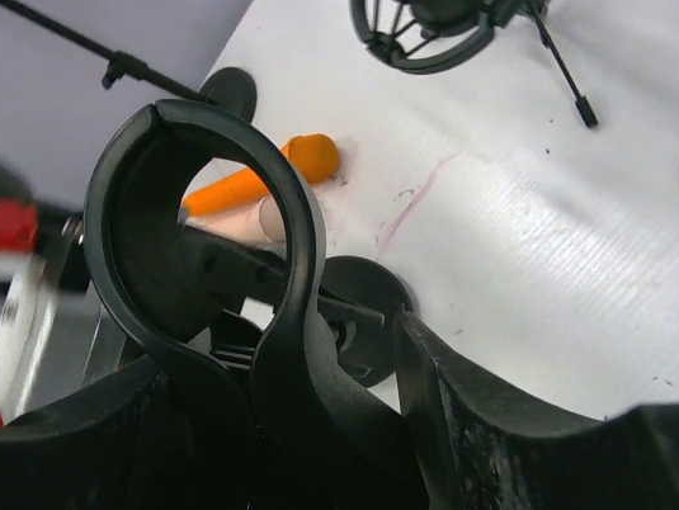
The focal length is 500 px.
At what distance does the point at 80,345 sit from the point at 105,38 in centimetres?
60.5

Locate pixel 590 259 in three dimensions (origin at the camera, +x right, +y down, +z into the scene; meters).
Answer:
(0.170, 0.003, 0.339)

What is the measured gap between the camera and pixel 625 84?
34.6 cm

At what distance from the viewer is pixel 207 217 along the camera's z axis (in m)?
0.59

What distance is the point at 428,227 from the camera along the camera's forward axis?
0.42 meters

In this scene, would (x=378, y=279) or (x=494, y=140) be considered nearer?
(x=494, y=140)

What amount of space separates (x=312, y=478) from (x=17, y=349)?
9.8cm

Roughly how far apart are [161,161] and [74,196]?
73.6 cm

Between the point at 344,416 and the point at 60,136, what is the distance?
0.71 metres

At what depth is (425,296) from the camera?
409 millimetres

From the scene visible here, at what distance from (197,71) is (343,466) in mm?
721

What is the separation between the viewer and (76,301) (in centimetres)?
14.6

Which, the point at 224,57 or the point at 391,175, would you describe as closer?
the point at 391,175

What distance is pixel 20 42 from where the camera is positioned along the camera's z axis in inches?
22.77

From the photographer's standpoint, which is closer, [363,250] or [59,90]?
[363,250]

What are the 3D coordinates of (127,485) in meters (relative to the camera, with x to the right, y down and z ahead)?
(-0.033, 0.036, 0.077)

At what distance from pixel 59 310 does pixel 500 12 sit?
0.21 m

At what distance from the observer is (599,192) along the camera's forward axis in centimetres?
34.3

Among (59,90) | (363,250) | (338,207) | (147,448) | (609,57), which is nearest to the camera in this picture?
(147,448)

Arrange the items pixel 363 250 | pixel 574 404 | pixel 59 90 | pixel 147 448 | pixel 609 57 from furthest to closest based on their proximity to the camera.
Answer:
1. pixel 59 90
2. pixel 363 250
3. pixel 609 57
4. pixel 574 404
5. pixel 147 448

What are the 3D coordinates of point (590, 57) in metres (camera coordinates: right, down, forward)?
(0.183, -0.144, 0.363)

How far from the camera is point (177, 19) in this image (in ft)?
2.15

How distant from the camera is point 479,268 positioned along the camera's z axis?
38.6cm
